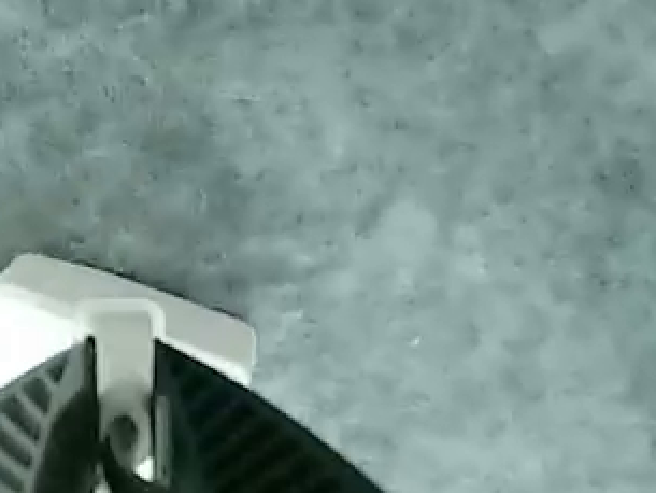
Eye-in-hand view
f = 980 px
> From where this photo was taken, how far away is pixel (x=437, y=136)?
183mm
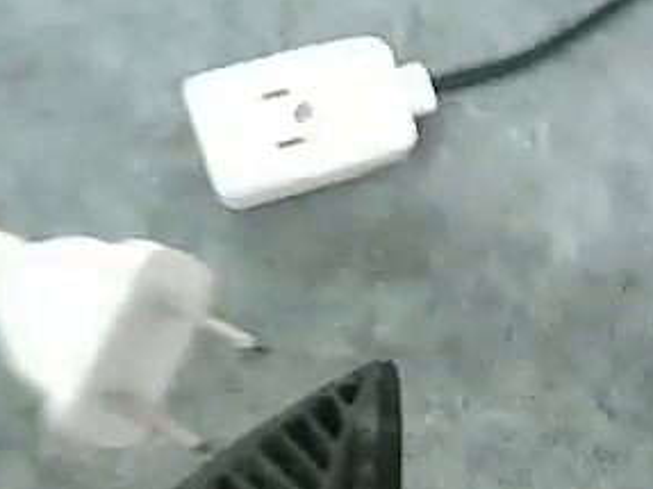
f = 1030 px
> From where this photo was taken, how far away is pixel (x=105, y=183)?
262mm
